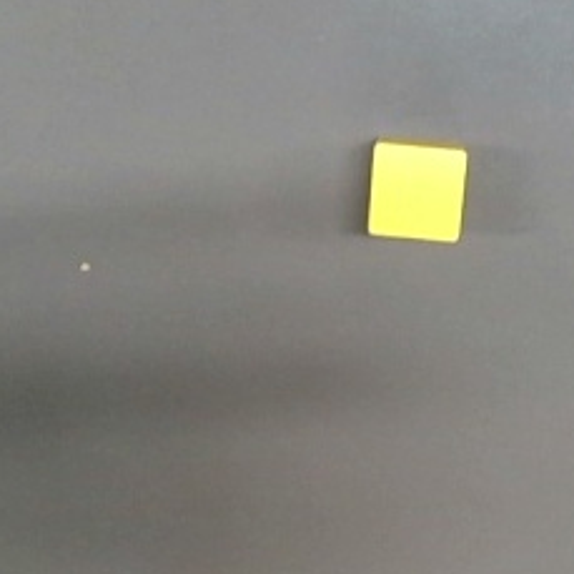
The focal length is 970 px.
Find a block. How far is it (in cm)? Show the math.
Location: (419, 191)
Edges: (365, 187), (468, 196)
Span in pixels = sqrt((468 - 365)^2 + (196 - 187)^2) = 103 px
Physical span ≈ 5.5 cm
Distance from the camera = focal length * physical span / span in pixels = 970 * 5.5 / 103 = 51.8 cm
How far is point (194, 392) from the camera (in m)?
0.594
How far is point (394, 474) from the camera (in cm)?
60.6
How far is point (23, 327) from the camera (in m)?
0.585
